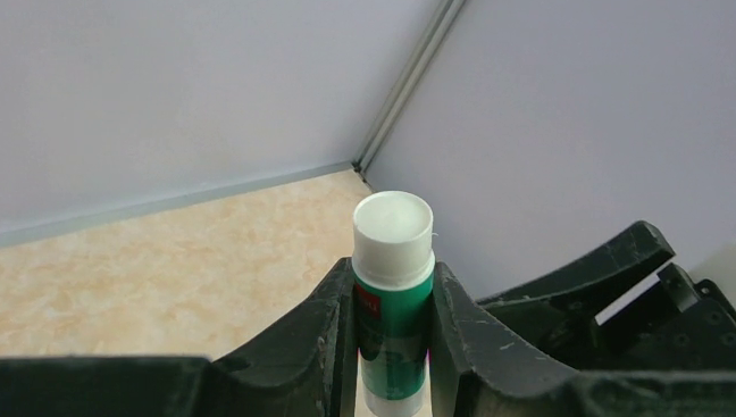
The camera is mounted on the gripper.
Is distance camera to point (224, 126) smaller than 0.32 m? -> No
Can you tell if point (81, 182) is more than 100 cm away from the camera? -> No
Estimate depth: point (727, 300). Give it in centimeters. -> 18.3 cm
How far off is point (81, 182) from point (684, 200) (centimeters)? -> 78.8 cm
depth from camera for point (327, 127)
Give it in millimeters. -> 874 mm
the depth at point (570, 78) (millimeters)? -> 711 mm
